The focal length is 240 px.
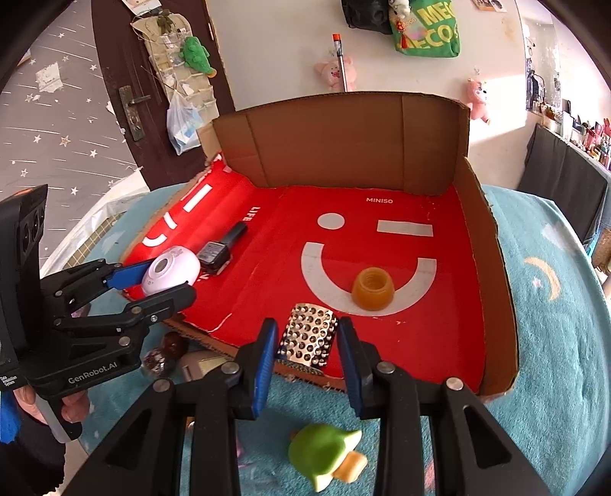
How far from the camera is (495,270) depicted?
0.118m

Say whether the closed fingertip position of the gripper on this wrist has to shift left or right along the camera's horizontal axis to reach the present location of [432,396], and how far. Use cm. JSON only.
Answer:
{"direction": "right", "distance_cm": 4.3}

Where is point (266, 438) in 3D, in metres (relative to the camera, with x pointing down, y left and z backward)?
(0.125, 0.029, -0.133)

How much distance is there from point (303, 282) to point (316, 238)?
62mm

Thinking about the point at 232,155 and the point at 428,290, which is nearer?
the point at 428,290

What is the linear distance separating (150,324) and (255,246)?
16.5cm

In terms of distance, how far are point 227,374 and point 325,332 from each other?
53mm

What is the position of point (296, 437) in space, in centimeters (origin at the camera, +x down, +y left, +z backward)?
(10.7, 0.6, -11.7)

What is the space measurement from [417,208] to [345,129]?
0.135m

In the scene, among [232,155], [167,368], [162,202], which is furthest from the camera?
[162,202]

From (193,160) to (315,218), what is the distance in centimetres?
102.5

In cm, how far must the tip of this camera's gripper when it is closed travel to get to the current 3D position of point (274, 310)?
8.1

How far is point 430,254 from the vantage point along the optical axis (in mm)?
215

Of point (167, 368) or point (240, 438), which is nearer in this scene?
point (240, 438)

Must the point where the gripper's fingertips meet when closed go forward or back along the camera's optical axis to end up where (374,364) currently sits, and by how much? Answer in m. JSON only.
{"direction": "back", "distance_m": 0.050}

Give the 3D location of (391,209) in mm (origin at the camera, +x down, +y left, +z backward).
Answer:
(-70, -107, -274)

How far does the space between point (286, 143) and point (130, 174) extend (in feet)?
2.344

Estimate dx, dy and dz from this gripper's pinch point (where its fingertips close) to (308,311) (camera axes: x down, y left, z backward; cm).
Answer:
(-1.3, 0.0, 1.4)

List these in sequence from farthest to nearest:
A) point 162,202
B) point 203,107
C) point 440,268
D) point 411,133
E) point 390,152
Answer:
1. point 203,107
2. point 162,202
3. point 390,152
4. point 411,133
5. point 440,268

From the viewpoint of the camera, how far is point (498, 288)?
109 mm

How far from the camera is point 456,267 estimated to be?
0.613 ft

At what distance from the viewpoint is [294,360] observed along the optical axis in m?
0.100

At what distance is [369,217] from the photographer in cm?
27.3

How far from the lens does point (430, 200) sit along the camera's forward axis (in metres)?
0.269

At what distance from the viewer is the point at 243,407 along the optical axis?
63 millimetres

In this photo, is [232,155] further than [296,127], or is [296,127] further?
[232,155]

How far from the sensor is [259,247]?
10.47 inches
